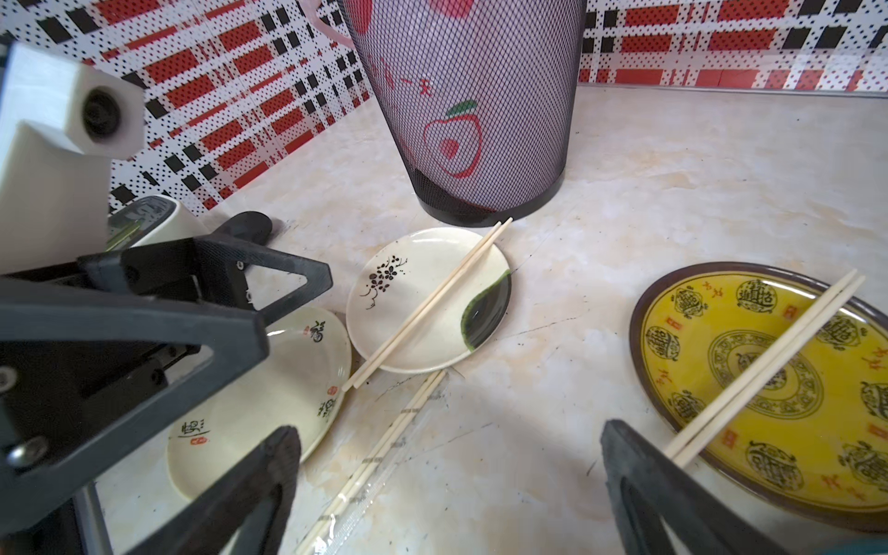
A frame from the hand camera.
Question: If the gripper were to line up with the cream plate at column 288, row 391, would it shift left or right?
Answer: Left

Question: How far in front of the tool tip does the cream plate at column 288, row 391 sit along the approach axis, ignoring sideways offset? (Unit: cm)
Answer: 13.0 cm

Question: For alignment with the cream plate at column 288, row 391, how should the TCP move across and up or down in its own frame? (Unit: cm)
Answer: 13.6 cm to the left, 11.4 cm down

